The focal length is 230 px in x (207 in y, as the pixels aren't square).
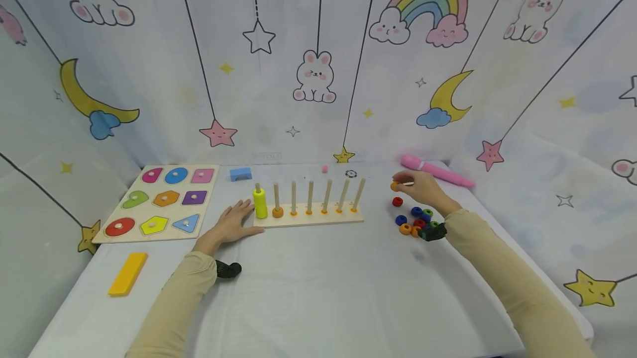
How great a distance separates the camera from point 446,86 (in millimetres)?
657

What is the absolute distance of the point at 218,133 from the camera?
2.196 feet

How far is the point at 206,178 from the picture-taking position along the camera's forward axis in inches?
27.79

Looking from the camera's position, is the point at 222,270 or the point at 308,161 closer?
the point at 222,270

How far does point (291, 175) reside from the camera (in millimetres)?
756

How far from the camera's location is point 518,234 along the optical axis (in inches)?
23.67

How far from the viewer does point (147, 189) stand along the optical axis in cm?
64.6

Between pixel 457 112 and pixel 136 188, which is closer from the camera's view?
pixel 136 188

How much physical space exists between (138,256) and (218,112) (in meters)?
0.422

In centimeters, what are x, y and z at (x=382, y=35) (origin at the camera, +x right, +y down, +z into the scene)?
(15.0, -36.7, 53.8)

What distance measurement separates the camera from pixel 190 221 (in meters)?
0.579

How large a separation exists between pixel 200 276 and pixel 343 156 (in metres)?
0.570

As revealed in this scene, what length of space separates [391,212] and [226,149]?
1.742ft

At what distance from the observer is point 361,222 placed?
24.65 inches

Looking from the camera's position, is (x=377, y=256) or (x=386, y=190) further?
(x=386, y=190)

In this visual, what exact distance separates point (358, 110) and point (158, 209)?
2.037 feet

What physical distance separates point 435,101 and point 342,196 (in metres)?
0.427

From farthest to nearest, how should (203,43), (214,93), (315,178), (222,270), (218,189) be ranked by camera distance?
(315,178) → (218,189) → (214,93) → (203,43) → (222,270)

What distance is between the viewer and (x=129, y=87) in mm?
564

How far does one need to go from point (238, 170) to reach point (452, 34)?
0.683 m

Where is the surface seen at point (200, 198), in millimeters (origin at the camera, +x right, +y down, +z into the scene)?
(-318, 59, 644)

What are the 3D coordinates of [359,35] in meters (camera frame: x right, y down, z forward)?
(0.097, -0.363, 0.534)

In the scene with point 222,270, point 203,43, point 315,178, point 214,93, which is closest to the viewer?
point 222,270
